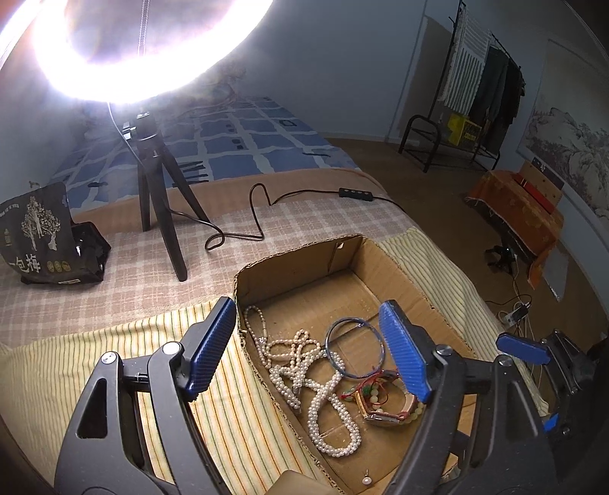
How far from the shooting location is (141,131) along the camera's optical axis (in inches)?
7.25

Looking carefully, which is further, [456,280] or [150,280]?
[456,280]

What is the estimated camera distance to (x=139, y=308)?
218 millimetres

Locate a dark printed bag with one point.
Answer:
(38, 236)

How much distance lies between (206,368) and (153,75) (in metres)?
0.237

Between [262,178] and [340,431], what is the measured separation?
443 mm

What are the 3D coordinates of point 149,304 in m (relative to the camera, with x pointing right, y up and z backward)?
(-0.184, -0.077, -0.226)

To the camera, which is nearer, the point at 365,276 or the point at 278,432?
the point at 278,432

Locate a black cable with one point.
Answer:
(244, 236)

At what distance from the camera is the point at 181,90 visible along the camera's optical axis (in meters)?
0.693

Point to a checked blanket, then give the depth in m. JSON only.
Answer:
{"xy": [114, 274], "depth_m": 0.242}

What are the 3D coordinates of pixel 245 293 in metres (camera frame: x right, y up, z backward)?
(-0.061, -0.055, -0.230)

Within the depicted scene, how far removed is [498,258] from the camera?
93.2 centimetres

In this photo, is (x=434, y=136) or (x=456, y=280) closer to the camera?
(x=456, y=280)

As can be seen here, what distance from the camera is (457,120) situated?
1.513 meters

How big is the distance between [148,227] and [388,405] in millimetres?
402

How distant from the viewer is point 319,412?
17.5 centimetres

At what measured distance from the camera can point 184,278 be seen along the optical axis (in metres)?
0.268

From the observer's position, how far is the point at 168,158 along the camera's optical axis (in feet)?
0.774

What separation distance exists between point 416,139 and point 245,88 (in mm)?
1668
